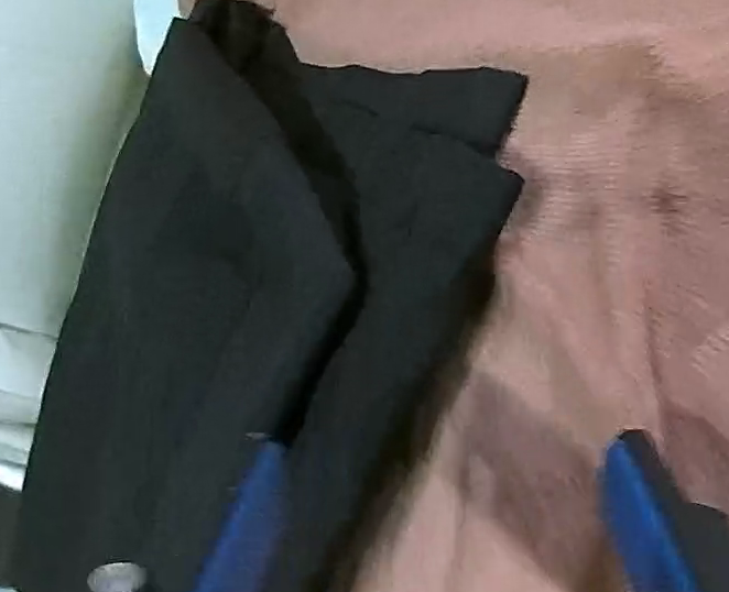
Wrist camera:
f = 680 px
Q: What depth would a depth sensor at the camera report for point (334, 383) (mm)?
A: 175 millimetres
Q: Guess how far point (663, 207) is from the lens. [mm]
A: 115 millimetres
Q: Is point (12, 314) out past 400 millimetres from the camera? Reply YES or NO.
A: YES
Q: How far away from the viewer does point (715, 304) sit (mm)?
A: 101 millimetres
Q: What is the true 3D distance from point (88, 326) to point (663, 207) (mm)?
A: 306 millimetres
Q: Find the distance between point (617, 44) and the camera. [mm]
A: 133 millimetres
